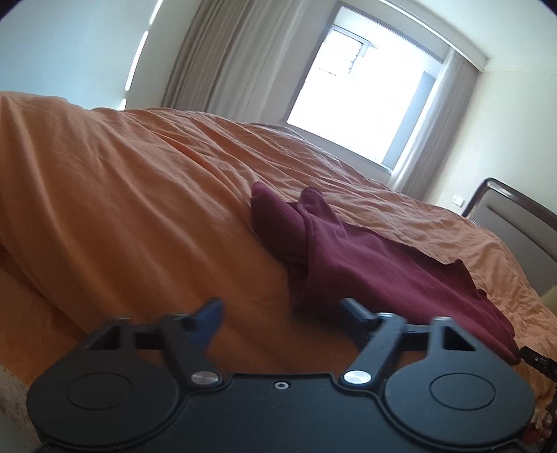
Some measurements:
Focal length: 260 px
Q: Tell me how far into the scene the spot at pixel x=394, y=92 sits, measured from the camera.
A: 3003 mm
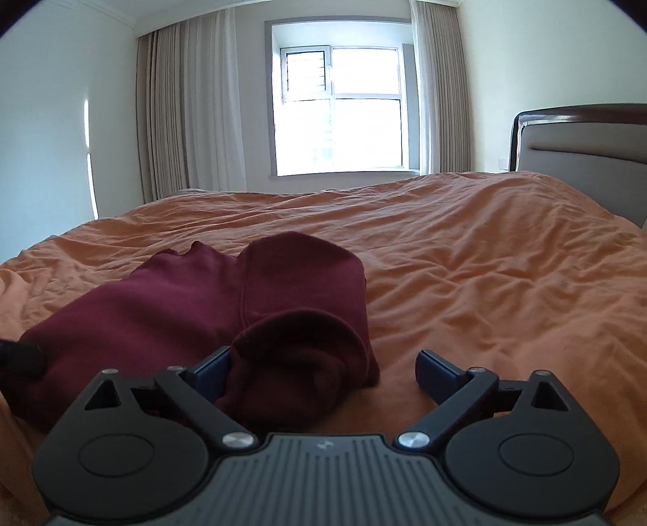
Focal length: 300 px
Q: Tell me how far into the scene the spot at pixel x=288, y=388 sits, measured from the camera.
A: 123 mm
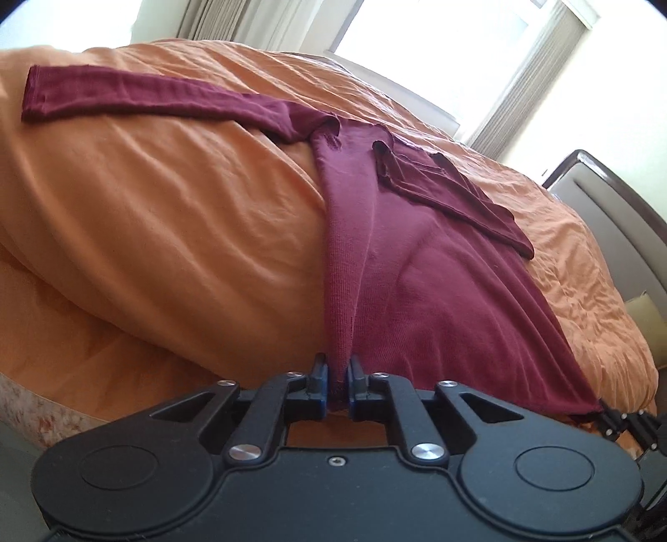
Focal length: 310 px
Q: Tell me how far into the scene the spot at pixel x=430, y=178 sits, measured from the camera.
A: 467 mm
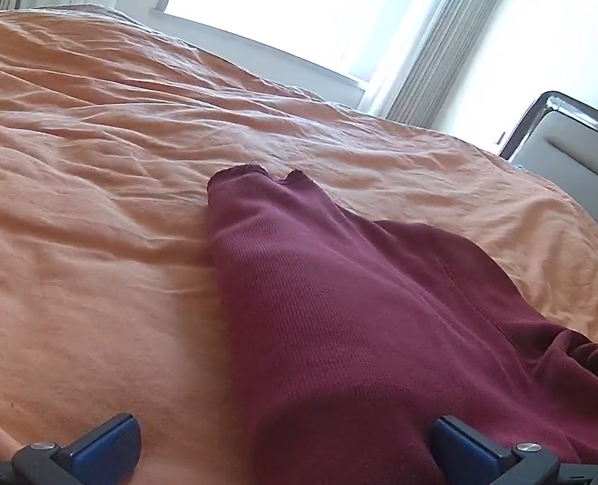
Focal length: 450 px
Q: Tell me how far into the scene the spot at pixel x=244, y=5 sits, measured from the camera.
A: 2640 mm
